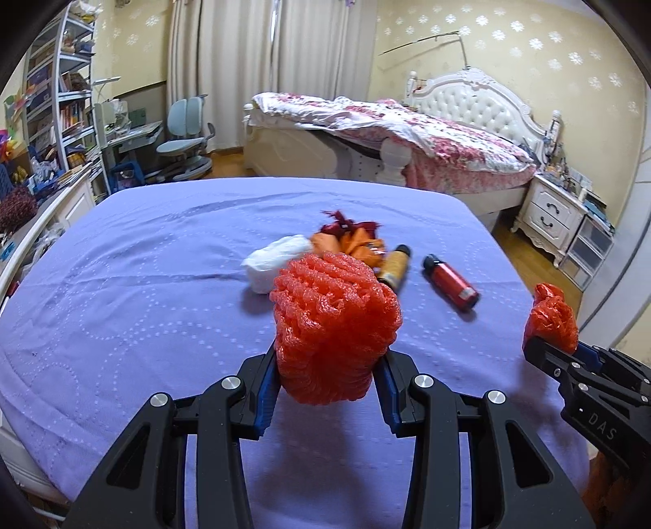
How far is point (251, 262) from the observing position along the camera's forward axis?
0.649 feet

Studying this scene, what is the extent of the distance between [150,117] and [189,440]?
2958 millimetres

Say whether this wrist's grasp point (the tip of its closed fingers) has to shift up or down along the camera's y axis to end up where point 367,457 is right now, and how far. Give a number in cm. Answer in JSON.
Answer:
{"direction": "down", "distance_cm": 7.7}

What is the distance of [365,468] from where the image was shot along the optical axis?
0.115 meters

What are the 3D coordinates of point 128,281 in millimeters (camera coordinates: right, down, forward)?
(-216, 9, 209)

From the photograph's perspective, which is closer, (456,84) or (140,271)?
(140,271)

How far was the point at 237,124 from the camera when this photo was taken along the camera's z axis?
2307 millimetres

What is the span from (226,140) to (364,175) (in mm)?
2291

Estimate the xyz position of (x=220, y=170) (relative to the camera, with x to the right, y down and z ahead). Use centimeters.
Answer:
(-102.6, -99.8, 210.9)

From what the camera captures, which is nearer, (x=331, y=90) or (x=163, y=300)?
(x=163, y=300)

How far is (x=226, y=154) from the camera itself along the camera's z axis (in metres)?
2.456

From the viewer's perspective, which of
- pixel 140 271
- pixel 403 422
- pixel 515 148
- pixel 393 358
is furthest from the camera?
pixel 515 148

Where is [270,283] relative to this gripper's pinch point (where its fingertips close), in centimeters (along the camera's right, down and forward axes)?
(-4.6, -2.7, 6.9)

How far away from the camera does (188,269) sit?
0.759ft

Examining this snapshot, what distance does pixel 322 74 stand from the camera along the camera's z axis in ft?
7.528

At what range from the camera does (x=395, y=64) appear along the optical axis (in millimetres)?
2368

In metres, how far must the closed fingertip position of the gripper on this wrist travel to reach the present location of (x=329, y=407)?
0.054

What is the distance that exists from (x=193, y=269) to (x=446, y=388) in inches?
9.62

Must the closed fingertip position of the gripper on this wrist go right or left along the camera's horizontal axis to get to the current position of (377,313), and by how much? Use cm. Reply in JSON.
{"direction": "right", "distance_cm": 1.9}

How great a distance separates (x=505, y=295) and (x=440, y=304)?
93 mm

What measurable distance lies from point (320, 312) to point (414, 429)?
5.1 cm

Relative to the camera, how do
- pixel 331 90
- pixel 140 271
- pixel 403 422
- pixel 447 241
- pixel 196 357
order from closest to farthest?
pixel 403 422
pixel 196 357
pixel 140 271
pixel 447 241
pixel 331 90

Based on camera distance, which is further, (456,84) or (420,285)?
(456,84)

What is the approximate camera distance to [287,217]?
0.320m

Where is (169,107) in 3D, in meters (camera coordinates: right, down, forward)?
(-1.577, -1.671, 1.710)

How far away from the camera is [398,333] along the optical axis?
0.192 m

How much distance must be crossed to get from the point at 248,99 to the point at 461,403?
2.991m
